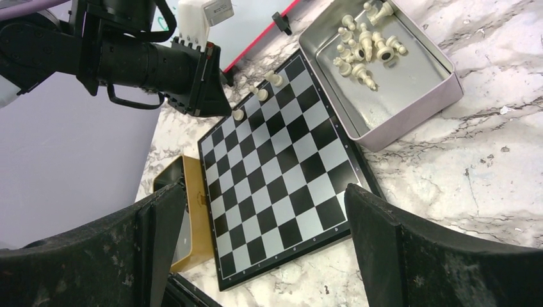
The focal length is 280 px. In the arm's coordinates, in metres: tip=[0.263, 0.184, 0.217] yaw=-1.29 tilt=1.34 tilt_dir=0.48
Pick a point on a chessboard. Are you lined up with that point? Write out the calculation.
Chessboard: at (282, 158)
Where the gripper would land if lowered straight down: (393, 228)
Offset right in the picture ~ -0.132 m
Offset up in the picture ~ 0.108 m
Picture right, in the arm's axes = (cos(yaw), sin(yaw)) = (cos(-1.29), sin(-1.29)) = (0.277, -0.961)
Picture up, in the arm's axes = (-sin(yaw), cos(yaw)) = (0.961, 0.277)
Move = offset right * picture right + offset up * picture up = -0.132 * (0.277, -0.961) + 0.108 * (0.961, 0.277) = (0.067, 0.157) m
New position = tip + move = (0.263, 0.184) + (0.067, 0.157) = (0.330, 0.341) m
Length of the move = sqrt(0.067**2 + 0.157**2) = 0.171 m
Lined up (within 0.02 m)? 0.171 >= 0.02, so no
